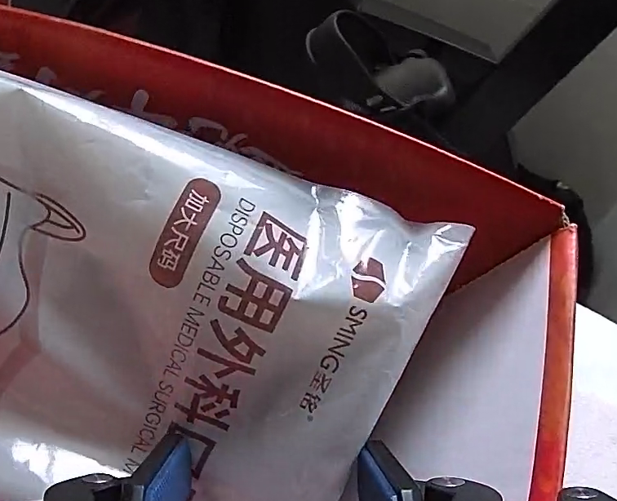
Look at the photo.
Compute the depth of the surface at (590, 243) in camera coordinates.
37.3 inches.

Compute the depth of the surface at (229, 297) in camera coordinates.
5.5 inches.

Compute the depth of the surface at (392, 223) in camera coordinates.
6.2 inches.

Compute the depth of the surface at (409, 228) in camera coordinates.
6.4 inches.

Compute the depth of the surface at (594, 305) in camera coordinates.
34.1 inches.

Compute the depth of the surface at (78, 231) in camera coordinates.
5.5 inches.

